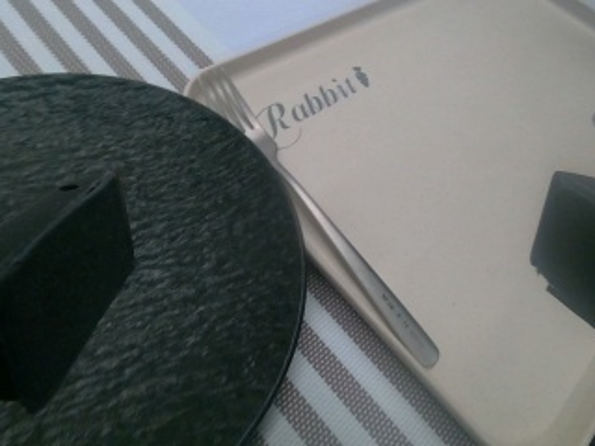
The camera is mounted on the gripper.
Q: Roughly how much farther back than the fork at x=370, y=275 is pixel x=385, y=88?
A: roughly 0.08 metres
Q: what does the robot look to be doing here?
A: It looks like the open gripper is either about to pick up the fork or has just put it down, though one frame can't confirm which.
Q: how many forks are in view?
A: There is one fork.
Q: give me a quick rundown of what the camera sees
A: A silver fork rests on the edge of a beige square tray printed with the word "Rabbit", next to a round, dark textured plate. Both sit on a striped white and grey-brown cloth or mat. Two dark gripper fingers show at the left and right sides.
